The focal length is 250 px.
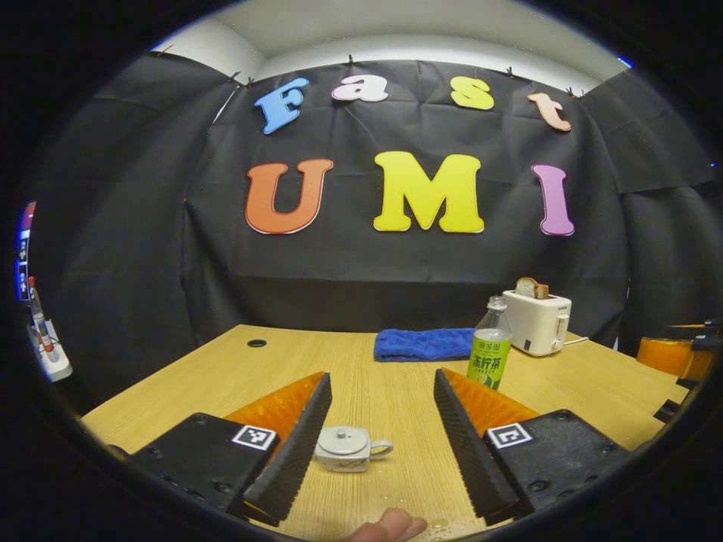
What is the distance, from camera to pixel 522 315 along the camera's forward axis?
496mm

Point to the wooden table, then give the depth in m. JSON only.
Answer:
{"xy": [381, 392], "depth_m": 0.375}

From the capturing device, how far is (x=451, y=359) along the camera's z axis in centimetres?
48.6

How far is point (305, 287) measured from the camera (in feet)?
2.31

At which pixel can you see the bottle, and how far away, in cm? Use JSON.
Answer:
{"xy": [491, 345], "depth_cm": 27.5}

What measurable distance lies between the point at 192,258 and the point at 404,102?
1.02m

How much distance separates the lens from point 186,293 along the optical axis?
705 millimetres

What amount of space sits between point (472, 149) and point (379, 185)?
365 millimetres

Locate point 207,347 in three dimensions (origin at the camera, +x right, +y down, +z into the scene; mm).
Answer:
(-415, 225, 516)

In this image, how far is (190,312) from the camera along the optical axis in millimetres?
710

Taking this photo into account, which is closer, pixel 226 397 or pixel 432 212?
pixel 226 397

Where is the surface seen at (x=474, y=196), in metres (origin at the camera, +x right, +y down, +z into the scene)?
(0.349, -0.267, 0.659)

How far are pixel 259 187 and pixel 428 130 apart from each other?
0.63 metres

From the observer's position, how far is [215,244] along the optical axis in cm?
71.8

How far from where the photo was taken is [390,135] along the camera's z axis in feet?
2.30

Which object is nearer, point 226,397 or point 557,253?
point 226,397

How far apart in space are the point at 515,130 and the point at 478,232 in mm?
538

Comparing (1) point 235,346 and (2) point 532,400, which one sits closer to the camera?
(2) point 532,400

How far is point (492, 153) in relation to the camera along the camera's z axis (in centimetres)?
65.1
